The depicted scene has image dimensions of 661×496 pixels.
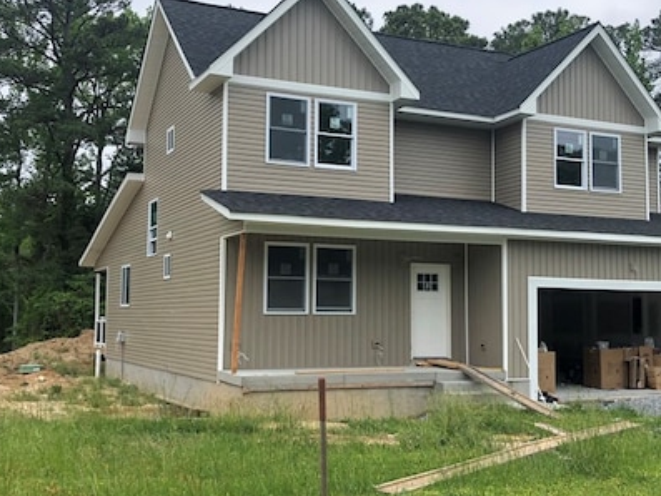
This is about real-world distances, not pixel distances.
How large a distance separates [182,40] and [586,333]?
12203 millimetres

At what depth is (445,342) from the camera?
53.9ft

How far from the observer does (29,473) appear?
7.98 m

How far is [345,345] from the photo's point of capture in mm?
15316

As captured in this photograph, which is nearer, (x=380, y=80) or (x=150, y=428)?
(x=150, y=428)

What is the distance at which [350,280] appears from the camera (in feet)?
50.8

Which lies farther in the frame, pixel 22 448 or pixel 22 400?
pixel 22 400

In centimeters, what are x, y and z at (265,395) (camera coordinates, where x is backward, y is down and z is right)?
(-1351, 242, -106)

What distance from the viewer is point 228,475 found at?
7923 millimetres

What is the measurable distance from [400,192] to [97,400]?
7.43 m

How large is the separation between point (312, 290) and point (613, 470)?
759 cm

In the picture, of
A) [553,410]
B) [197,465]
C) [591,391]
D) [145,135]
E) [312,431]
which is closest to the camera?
[197,465]

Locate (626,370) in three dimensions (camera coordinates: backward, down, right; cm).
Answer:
(-1833, 275, 665)

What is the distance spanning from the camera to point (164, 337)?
17890 millimetres

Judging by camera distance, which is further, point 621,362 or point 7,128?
point 7,128

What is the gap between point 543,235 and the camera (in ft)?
51.2

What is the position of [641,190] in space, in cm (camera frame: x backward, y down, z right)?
(-1857, -130, 707)

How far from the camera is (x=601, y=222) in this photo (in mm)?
17232

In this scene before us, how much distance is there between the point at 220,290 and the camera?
1462 centimetres

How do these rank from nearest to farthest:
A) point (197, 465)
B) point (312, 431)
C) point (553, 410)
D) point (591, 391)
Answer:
point (197, 465) → point (312, 431) → point (553, 410) → point (591, 391)

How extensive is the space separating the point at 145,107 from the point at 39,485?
47.8ft

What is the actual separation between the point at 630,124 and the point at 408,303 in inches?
276

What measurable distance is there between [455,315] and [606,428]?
18.7ft
